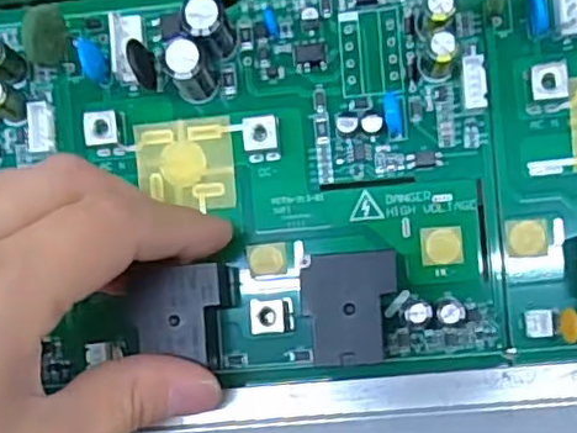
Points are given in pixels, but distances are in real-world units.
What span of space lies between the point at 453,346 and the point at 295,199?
0.214ft

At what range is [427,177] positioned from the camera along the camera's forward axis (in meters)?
0.23

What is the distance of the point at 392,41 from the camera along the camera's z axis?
0.23 m

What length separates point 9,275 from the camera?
0.505ft

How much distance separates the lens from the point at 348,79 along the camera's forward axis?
0.23 meters

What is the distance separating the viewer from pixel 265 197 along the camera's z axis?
22.9 centimetres

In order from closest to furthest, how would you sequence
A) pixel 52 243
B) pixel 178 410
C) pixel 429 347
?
pixel 52 243 → pixel 178 410 → pixel 429 347

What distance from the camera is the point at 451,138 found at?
0.23m

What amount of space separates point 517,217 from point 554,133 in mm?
27

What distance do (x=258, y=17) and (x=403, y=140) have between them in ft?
0.19

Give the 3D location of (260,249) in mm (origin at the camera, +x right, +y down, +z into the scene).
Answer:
(-8, 11, 227)

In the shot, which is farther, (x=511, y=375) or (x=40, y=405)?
(x=511, y=375)

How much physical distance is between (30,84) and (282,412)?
130 millimetres

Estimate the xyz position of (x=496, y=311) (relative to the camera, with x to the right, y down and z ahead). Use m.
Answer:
(0.062, 0.029, 0.218)

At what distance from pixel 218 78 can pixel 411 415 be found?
0.12 m

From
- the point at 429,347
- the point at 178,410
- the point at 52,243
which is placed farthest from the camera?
the point at 429,347

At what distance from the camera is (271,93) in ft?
0.77

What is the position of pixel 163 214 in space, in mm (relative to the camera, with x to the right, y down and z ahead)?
(-32, 0, 190)

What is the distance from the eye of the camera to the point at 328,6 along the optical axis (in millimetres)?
234

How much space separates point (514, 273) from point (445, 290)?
21 mm

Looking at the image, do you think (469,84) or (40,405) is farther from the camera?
(469,84)

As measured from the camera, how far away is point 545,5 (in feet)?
0.74

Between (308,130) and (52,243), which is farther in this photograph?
(308,130)
